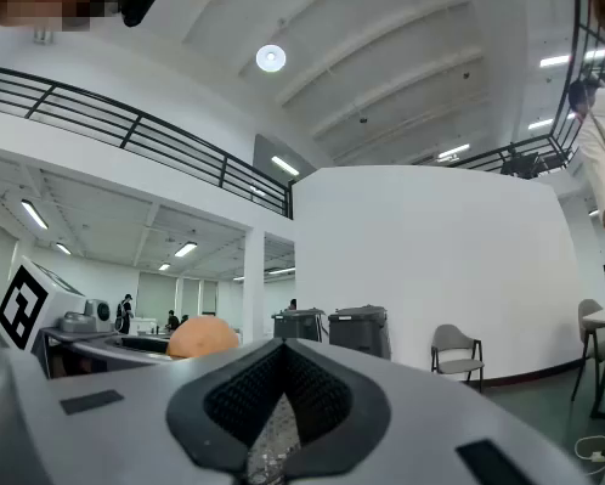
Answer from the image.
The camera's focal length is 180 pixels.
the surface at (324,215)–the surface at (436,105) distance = 5012 mm
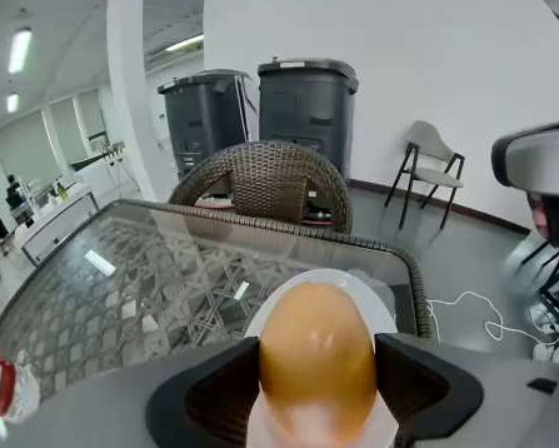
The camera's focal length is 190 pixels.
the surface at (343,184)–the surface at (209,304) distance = 420 mm
